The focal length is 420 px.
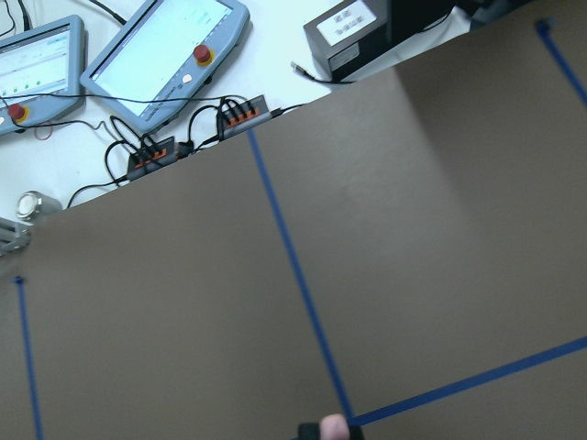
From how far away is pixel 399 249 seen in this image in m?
0.504

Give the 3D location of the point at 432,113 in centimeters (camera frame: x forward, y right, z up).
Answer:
(54.3, 17.6, 13.5)

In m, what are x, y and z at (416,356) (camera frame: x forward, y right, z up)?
(0.467, 0.135, -0.152)

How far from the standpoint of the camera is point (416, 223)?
50.8 cm

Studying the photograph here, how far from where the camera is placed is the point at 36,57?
852mm

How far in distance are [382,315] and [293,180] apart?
20.7 cm

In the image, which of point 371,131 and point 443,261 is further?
point 371,131

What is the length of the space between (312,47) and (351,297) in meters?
0.419

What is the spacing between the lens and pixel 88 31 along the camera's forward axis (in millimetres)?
867

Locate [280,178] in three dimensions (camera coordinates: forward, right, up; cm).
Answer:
(57.0, -1.9, 5.4)

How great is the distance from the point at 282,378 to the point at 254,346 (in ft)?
0.167

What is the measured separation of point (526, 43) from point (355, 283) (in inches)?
14.82

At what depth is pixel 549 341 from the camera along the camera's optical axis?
0.441m

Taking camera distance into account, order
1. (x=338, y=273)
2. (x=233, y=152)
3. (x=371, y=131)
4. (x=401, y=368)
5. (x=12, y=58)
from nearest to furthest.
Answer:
(x=401, y=368), (x=338, y=273), (x=371, y=131), (x=233, y=152), (x=12, y=58)

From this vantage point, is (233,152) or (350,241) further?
(233,152)

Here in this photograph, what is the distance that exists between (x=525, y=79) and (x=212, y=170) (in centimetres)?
42.3

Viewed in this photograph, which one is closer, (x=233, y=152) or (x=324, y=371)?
(x=324, y=371)

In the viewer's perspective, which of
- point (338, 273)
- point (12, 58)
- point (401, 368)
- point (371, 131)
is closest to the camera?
point (401, 368)

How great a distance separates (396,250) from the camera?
0.504m

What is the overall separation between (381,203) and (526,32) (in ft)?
0.961

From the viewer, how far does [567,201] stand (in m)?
0.474

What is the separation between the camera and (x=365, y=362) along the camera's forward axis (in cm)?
47.8

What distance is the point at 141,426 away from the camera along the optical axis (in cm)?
52.0
